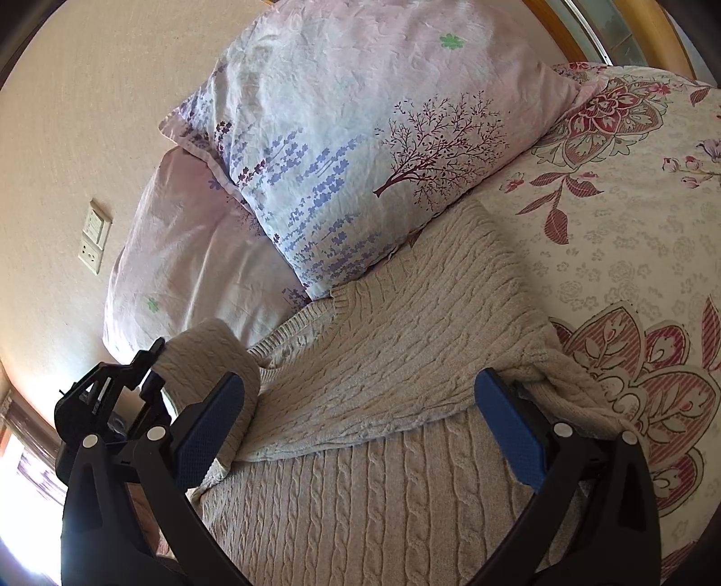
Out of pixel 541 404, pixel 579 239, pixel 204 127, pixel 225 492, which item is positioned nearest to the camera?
pixel 541 404

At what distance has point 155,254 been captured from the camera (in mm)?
315

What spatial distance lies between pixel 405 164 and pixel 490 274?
139 mm

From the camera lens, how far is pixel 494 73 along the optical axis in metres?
0.17

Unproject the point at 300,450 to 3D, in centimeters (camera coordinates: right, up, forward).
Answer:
(-4.7, -12.4, 19.2)

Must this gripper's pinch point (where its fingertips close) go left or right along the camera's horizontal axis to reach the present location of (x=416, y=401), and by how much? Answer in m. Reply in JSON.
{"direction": "right", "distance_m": 0.029}

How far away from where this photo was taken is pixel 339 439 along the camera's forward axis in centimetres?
16.5

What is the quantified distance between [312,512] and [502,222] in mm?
254

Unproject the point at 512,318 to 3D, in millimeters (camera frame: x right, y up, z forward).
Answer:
(70, -12, 115)

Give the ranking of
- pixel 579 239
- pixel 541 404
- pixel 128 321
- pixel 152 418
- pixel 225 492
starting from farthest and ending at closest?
1. pixel 128 321
2. pixel 225 492
3. pixel 152 418
4. pixel 579 239
5. pixel 541 404

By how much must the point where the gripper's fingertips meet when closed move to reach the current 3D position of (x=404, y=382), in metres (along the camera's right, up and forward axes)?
(0.026, -0.018, 0.032)

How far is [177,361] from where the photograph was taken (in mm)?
210

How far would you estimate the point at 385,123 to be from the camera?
21.8cm

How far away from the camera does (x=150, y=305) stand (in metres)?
0.33

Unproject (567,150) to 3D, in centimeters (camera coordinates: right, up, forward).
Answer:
(18.1, 12.4, 16.8)

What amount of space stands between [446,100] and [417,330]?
0.648 feet

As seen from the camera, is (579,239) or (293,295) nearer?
(579,239)

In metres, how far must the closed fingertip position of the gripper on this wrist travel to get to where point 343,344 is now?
0.12

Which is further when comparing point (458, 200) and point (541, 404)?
point (458, 200)

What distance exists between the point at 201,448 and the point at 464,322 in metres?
0.14

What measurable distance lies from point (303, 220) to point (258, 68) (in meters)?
0.21

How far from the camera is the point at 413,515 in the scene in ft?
0.33

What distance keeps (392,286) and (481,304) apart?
0.12 metres

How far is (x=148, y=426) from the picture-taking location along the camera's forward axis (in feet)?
0.62

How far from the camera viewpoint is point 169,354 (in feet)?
0.69

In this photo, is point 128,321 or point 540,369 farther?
point 128,321

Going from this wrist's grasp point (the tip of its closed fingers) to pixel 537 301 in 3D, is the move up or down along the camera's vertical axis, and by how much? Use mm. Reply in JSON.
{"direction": "up", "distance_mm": 32}
